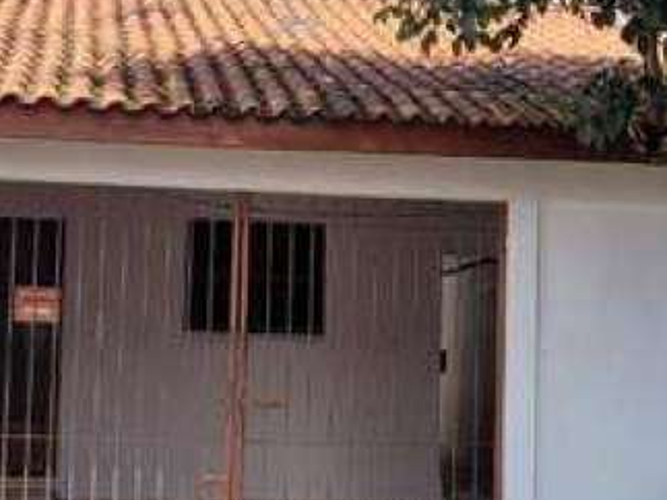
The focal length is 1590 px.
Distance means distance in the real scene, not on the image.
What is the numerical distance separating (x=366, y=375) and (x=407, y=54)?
284cm

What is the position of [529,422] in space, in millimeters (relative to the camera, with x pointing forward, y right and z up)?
(9545, 1185, -1041)

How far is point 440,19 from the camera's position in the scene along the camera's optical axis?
7.42 meters

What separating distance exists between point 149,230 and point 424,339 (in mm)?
2372

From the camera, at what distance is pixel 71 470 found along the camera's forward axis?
12.6 m

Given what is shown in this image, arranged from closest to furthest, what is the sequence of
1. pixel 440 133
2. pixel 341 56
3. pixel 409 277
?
pixel 440 133, pixel 341 56, pixel 409 277

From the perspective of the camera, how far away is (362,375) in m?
12.8

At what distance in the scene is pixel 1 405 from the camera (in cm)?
1271

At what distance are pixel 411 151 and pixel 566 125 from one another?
89 centimetres

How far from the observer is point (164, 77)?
959 cm

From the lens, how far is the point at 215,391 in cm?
1273

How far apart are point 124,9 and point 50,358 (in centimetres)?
281

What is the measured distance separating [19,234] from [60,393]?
1286 mm

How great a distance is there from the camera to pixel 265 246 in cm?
1263

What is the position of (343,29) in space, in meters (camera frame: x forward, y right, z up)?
(12.44, 0.08, 1.71)

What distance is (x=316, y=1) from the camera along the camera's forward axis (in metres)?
13.9

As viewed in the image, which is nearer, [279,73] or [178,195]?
[279,73]

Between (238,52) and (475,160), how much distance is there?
208 cm

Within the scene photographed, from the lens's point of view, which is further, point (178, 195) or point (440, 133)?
point (178, 195)

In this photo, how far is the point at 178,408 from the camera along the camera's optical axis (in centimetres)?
1273

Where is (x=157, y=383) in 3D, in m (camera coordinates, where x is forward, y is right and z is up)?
(12.71, -1.40, -1.06)

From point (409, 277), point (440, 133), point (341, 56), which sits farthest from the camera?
point (409, 277)

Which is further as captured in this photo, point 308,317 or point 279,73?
point 308,317
